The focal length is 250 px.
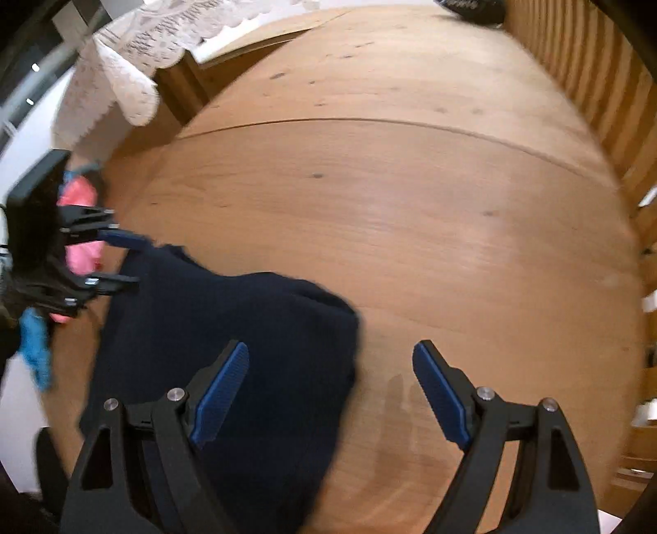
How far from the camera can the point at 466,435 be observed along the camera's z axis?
0.06 metres

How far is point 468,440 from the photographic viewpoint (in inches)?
2.28

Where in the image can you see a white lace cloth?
(136, 54)

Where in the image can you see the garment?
(226,321)

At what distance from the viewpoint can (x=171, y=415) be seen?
61 mm

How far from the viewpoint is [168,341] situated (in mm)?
186
